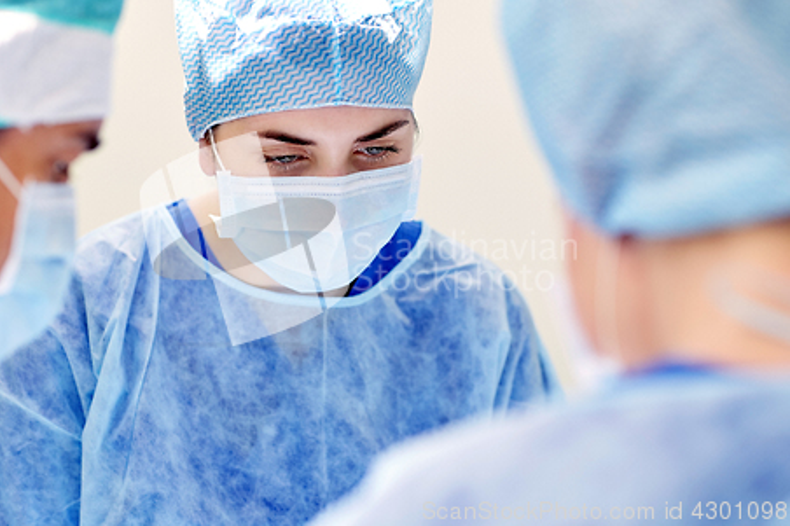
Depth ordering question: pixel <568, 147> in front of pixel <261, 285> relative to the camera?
yep
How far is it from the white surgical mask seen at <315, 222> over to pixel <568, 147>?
271mm
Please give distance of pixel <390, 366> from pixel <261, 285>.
110mm
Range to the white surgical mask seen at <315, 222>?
663mm
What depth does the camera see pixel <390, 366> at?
713mm
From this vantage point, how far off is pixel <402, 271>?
728mm
